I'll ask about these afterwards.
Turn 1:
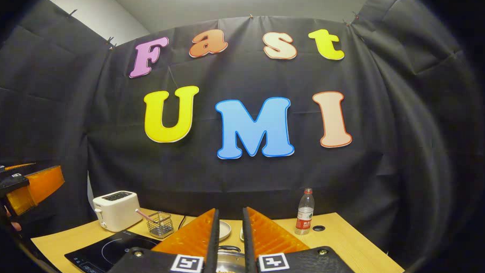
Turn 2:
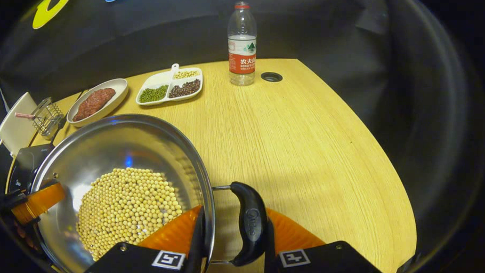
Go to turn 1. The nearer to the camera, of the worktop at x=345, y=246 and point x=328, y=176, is the worktop at x=345, y=246.
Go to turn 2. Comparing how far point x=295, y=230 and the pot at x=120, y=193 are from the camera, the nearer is point x=295, y=230.
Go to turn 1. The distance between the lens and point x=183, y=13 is 1.753 m.
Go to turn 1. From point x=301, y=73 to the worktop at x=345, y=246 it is 0.897 m.
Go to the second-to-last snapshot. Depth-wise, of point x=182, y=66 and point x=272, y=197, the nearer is point x=272, y=197.
